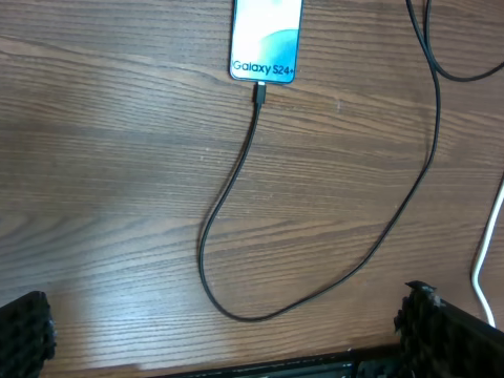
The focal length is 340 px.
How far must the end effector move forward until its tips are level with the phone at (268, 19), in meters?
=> roughly 0.323 meters
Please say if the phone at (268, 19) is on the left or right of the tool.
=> right
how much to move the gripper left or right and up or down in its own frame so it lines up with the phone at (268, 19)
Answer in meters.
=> 0.054 meters to the right, 0.076 meters up
